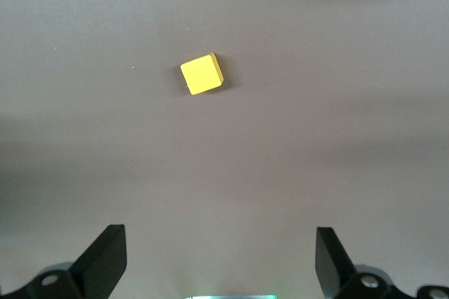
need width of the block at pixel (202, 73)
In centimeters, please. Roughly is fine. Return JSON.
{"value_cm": 6}
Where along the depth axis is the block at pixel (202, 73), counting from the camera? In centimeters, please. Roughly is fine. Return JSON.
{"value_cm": 49}
